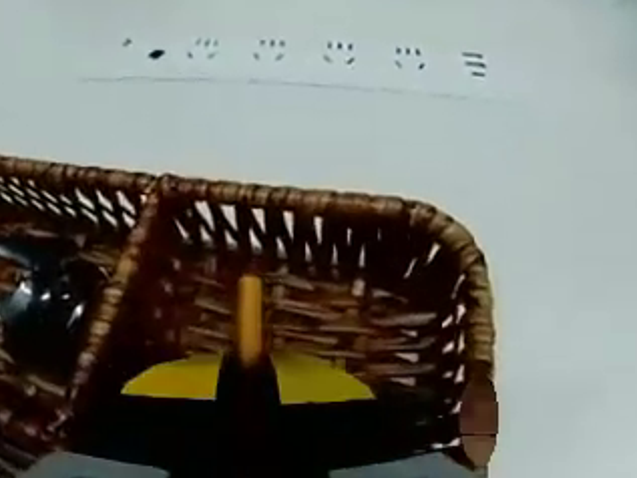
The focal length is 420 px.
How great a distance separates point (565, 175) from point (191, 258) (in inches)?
7.11

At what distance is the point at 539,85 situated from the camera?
0.740 ft

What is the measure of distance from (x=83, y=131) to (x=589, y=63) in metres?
0.337

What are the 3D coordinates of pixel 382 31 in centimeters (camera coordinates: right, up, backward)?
(4.6, 13.1, -24.9)

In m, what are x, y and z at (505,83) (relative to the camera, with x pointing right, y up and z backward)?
(0.115, 0.087, -0.224)

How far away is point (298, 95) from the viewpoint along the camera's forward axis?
214mm

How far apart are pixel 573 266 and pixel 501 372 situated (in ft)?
0.199

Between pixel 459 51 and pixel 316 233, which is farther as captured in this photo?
pixel 459 51

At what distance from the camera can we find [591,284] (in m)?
0.159

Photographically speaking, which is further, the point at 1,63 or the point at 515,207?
the point at 1,63

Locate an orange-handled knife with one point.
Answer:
(250, 324)

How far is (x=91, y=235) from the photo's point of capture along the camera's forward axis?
15.7 cm

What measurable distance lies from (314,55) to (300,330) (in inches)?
6.52

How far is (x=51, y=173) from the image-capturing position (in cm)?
12.3

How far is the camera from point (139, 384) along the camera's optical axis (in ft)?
0.298

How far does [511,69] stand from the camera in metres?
0.232

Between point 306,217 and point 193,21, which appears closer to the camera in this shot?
point 306,217

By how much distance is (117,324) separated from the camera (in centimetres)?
10.2
